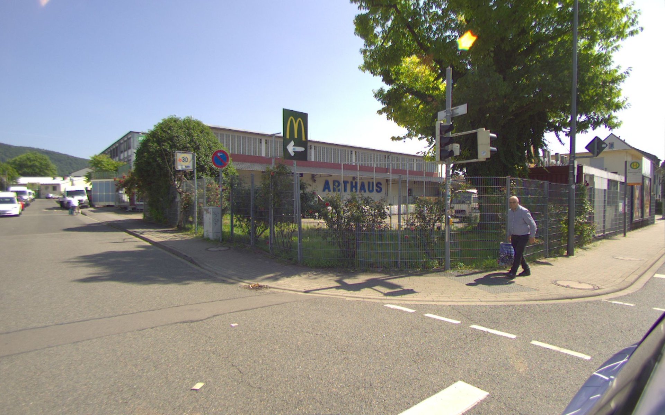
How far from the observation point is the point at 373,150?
45948 mm

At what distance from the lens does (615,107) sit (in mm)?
11034

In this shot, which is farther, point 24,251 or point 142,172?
point 142,172

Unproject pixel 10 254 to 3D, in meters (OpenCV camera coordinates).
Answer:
(-8.47, 1.31, 9.16)

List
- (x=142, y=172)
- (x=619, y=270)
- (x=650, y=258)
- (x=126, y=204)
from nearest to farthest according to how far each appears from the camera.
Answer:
(x=619, y=270), (x=650, y=258), (x=142, y=172), (x=126, y=204)

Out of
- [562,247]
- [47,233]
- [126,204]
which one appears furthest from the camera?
[126,204]

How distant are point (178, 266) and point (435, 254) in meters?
6.14

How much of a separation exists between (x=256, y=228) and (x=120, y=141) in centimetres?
6055

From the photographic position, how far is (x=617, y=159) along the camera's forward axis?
38.3 meters

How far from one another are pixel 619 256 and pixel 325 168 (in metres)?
31.0

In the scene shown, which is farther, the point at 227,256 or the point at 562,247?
the point at 562,247

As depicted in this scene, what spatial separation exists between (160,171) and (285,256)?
10678 millimetres

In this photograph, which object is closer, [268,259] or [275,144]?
[268,259]

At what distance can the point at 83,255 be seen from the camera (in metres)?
9.07

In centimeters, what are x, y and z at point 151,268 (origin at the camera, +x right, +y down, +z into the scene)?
(-392, 138, 762)

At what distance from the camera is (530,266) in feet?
23.8

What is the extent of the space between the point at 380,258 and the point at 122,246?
8375 mm

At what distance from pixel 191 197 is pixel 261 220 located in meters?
5.71

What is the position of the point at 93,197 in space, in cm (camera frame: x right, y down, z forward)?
(-2919, -71, 4274)

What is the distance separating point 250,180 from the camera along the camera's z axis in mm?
10166

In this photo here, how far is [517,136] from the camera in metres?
13.0

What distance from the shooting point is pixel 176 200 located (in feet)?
52.8

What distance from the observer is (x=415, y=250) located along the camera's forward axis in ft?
31.4
